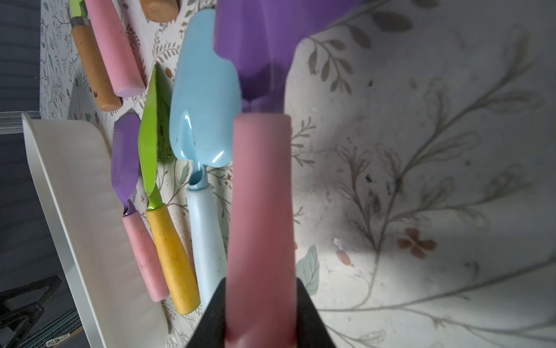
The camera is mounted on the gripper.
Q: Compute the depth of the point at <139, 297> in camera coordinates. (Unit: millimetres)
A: 261 mm.
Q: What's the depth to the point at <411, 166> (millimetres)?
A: 85 mm.
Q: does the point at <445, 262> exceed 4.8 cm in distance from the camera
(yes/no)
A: Yes.
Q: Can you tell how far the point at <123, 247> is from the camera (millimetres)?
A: 261 mm.
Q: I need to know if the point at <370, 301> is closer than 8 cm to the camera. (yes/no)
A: No.
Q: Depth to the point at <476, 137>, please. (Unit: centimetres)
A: 7 cm.
